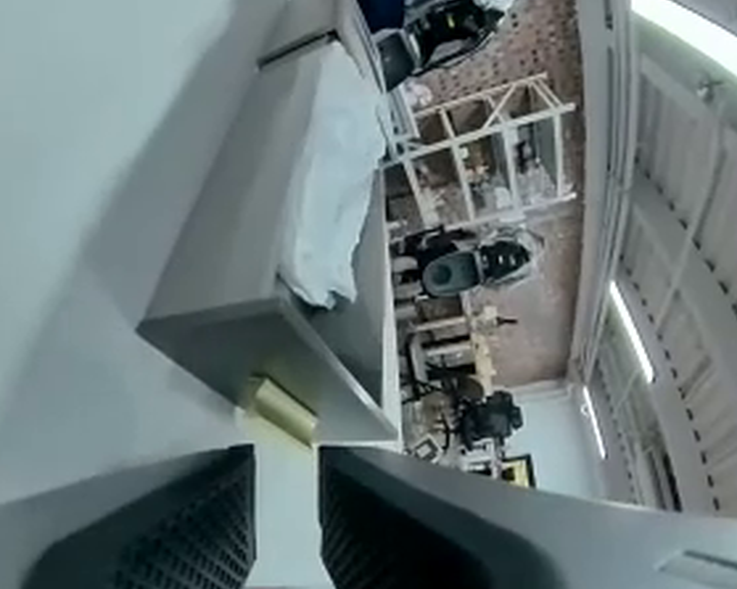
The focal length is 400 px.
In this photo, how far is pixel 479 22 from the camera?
140.9 centimetres

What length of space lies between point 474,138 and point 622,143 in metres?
1.64

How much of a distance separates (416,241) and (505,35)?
1.95 meters

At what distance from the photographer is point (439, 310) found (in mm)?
5380

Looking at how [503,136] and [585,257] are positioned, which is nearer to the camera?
[503,136]

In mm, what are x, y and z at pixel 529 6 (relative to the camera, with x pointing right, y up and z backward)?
(1410, 2293, -2774)

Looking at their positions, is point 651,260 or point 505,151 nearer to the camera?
point 505,151

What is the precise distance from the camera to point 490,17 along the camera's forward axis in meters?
1.40

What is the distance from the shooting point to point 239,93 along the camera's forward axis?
0.22 meters

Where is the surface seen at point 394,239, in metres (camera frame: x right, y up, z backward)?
(0.263, 0.537, -3.890)

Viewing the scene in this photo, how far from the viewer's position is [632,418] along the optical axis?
195.95 inches

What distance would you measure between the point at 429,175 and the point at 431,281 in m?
1.25

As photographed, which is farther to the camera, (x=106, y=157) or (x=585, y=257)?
(x=585, y=257)

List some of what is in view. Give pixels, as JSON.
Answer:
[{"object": "box", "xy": [236, 249]}]

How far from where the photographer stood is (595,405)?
5.60m

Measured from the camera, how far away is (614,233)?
4.19 meters

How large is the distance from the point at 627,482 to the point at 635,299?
2.46 m

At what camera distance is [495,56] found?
10.168ft
